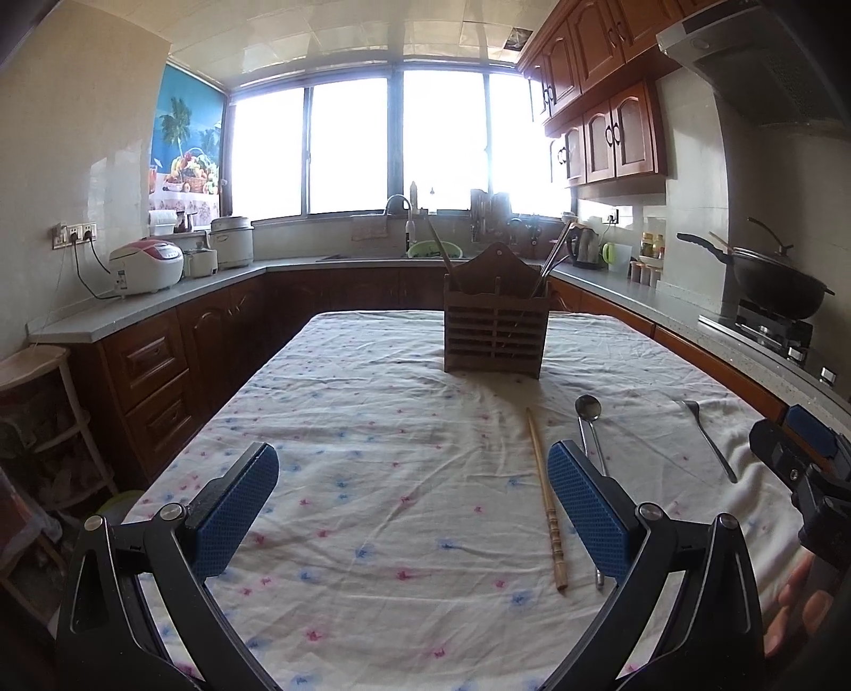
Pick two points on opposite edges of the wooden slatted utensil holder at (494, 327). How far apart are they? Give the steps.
True size ≈ 14.7 cm
Edges: (444, 304), (548, 313)
Apparent size = sqrt((548 - 444)^2 + (313 - 304)^2) = 104 px
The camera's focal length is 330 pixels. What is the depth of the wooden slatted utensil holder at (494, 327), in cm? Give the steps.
Depth = focal length * true size / apparent size = 330 * 14.7 / 104 = 46.6 cm
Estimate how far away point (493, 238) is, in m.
1.89
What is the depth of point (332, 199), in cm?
220.0
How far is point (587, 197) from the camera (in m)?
1.89
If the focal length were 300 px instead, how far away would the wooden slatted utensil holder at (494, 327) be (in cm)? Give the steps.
Depth = focal length * true size / apparent size = 300 * 14.7 / 104 = 42.4 cm
